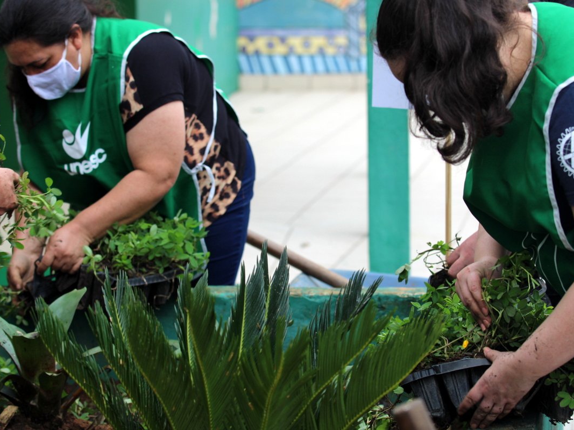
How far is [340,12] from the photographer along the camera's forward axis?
39.3 feet

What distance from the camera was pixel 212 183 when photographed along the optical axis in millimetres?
2539

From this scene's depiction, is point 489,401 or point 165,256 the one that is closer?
point 489,401

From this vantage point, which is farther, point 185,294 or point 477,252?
point 477,252

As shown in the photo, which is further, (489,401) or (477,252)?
(477,252)

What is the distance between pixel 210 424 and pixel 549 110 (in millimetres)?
902

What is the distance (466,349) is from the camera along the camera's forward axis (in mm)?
1691

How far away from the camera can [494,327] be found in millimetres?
1706

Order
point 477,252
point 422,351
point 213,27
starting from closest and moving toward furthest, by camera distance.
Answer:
point 422,351 < point 477,252 < point 213,27

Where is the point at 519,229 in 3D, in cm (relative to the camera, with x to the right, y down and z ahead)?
(50, 3, 157)

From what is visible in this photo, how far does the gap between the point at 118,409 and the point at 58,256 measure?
2.36 feet

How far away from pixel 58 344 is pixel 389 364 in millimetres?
718

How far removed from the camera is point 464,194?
169 centimetres

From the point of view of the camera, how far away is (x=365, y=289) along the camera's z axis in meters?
2.25

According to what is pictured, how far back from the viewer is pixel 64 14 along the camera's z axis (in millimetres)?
2205

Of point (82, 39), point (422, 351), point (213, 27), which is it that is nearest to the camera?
point (422, 351)

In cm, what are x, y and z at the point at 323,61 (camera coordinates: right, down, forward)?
(61, -257, 1234)

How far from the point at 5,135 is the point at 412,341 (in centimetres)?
399

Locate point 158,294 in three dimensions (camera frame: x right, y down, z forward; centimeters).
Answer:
(-41, 25, 237)

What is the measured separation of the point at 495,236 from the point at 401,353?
0.40m

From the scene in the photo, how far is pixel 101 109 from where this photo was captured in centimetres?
233

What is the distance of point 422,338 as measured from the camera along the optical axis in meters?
1.48

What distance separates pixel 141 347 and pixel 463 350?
729mm
